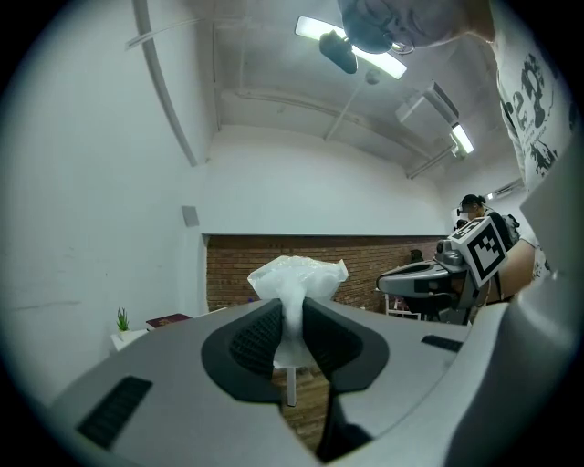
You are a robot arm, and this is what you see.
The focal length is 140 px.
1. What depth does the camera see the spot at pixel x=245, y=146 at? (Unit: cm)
186.0 centimeters
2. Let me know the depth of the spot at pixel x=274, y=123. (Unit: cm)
200.5 centimeters
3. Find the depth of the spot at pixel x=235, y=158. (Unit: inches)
69.8 inches
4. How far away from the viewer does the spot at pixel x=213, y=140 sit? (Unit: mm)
1757 millimeters
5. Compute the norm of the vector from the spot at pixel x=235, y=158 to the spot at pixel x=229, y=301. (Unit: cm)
193.5 centimeters
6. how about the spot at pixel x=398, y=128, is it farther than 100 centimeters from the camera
yes
